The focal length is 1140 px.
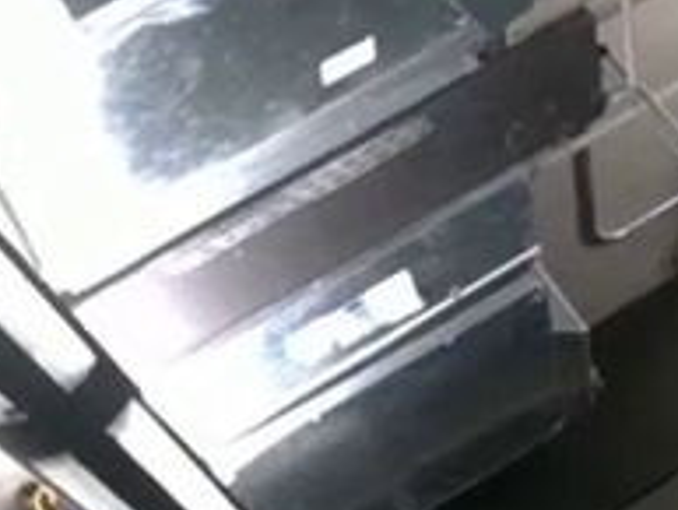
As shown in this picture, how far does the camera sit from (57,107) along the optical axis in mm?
1988

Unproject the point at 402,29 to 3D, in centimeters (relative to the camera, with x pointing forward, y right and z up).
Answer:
(216.7, 12.6, 40.8)

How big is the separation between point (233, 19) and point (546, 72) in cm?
85.4

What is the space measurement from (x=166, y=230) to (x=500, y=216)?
2.960ft

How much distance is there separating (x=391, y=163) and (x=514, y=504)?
4.916 feet

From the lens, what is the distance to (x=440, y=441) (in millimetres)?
3493

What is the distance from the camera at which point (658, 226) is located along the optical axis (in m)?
3.640

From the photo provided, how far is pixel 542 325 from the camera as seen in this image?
11.005ft

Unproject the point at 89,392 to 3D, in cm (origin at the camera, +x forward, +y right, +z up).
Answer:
(186.2, -38.0, -21.8)

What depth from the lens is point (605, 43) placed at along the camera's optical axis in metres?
2.705

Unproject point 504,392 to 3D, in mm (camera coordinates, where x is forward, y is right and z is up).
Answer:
(3478, 513, -421)

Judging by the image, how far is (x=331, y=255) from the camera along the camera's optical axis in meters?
2.600

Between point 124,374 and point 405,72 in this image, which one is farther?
point 405,72

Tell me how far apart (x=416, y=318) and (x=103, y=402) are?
1.226 m

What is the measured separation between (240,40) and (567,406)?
76.03 inches

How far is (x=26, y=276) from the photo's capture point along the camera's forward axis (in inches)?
65.12

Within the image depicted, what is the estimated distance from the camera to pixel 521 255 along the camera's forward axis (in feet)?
9.747

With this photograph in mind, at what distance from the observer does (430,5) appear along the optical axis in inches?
84.63

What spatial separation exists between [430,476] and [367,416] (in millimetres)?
422
